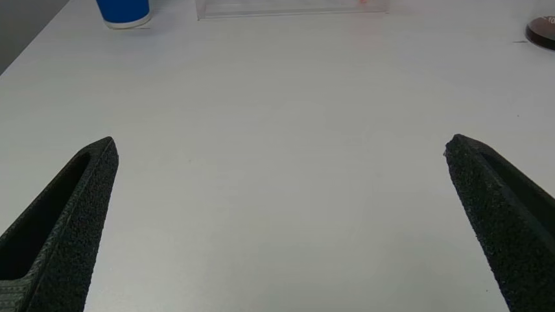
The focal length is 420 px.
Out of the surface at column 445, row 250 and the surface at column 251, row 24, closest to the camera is the surface at column 445, row 250.
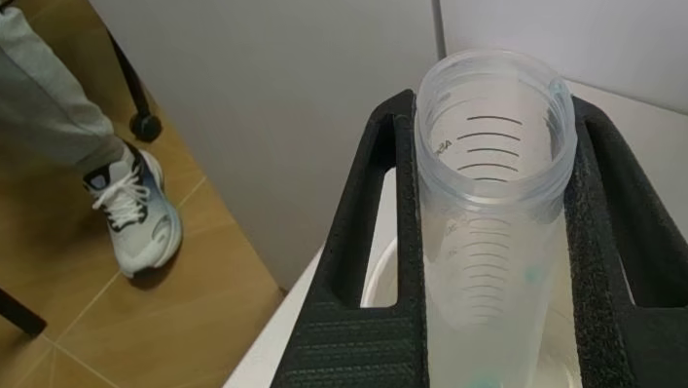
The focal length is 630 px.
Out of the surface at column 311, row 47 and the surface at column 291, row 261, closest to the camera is the surface at column 311, row 47.
